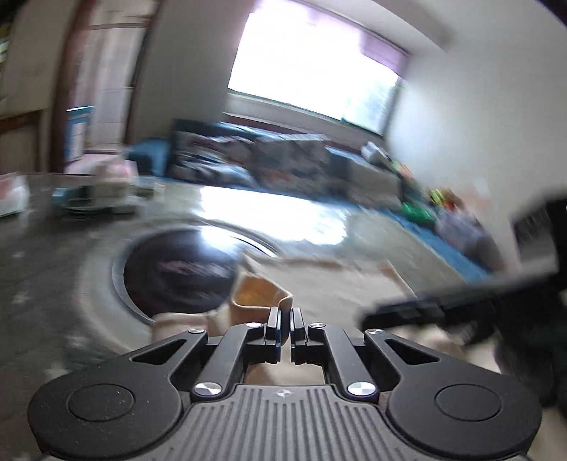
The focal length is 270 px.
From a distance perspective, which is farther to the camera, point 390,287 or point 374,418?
point 390,287

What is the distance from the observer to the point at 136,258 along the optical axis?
32.8 centimetres

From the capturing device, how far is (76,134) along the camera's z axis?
229.9cm

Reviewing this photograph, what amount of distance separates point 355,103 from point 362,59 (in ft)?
2.069

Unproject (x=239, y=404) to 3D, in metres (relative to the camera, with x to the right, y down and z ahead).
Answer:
(-0.011, 0.038, 0.056)

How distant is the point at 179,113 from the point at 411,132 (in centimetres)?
257.7

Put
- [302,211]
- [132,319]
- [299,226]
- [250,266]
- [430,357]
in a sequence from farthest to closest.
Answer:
1. [302,211]
2. [299,226]
3. [250,266]
4. [132,319]
5. [430,357]

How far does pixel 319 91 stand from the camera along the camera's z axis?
2.726 metres

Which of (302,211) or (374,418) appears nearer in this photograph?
(374,418)

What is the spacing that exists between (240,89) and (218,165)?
1400 mm

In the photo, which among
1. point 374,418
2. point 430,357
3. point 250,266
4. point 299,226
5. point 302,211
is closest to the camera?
point 374,418

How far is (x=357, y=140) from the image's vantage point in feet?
9.971

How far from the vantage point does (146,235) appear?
0.380 meters

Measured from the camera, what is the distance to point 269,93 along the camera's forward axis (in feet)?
8.591

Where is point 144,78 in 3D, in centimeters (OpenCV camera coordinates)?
(-114.6, -140.4, 157.6)

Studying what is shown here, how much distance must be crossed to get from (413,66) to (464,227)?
91.87 inches

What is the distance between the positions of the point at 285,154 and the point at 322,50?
5.561 feet

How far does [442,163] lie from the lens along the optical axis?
2.297 meters

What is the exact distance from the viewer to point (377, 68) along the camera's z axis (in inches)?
105.28

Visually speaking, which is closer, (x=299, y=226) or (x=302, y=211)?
(x=299, y=226)

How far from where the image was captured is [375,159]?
2.485 m

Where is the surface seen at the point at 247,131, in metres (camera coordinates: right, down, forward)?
(-0.308, -0.981, 1.998)

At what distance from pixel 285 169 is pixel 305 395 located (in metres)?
2.122
